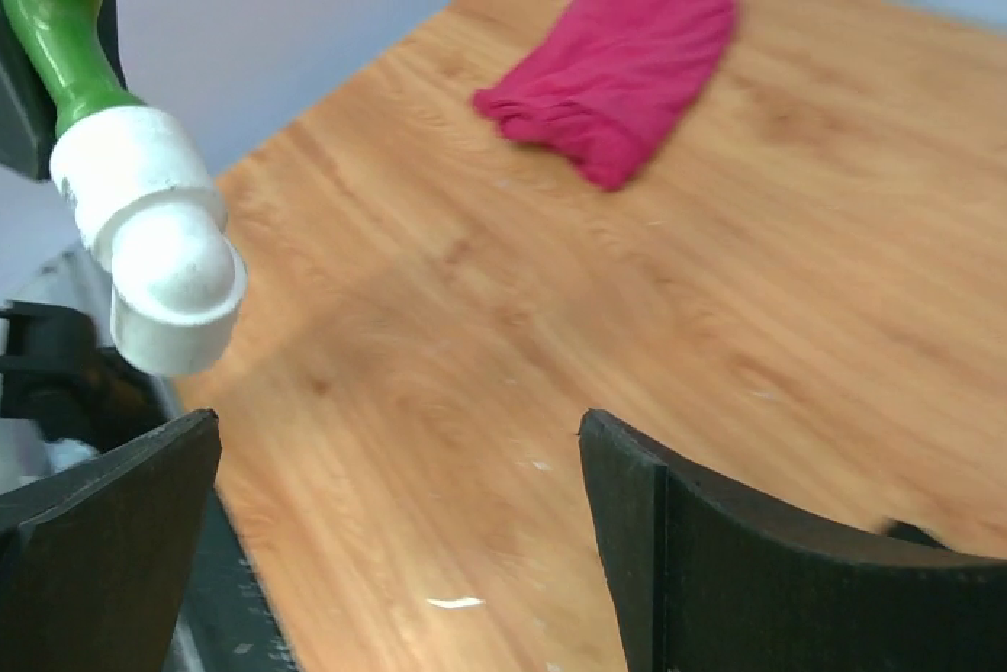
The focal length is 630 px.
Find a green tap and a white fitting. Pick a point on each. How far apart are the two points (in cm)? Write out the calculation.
Green tap: pixel (80, 95), depth ≈ 16.5 cm
White fitting: pixel (135, 182), depth ≈ 15.0 cm
Difference across the image ≈ 3.5 cm
Depth difference = 16.5 - 15.0 = 1.5 cm
Distance = √(difference across the image² + depth difference²) = √(3.5² + 1.5²) = 3.8 cm
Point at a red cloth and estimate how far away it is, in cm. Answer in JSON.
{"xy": [592, 100], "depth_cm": 52.0}
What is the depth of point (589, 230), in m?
0.52
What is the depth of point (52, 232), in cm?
72.8
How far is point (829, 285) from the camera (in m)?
0.43
